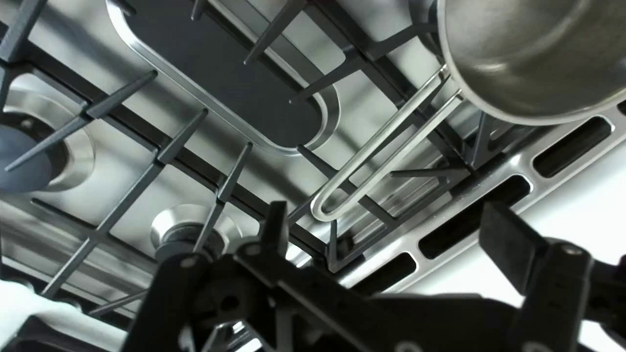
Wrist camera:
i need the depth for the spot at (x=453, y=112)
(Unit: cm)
Around 41.4 cm
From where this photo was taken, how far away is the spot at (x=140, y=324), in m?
Around 0.084 m
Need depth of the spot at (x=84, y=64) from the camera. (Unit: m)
Around 0.371 m
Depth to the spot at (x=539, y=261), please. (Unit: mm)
Around 119 mm
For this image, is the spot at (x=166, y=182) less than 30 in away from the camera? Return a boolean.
True
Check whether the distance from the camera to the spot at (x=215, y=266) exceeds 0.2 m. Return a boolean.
False
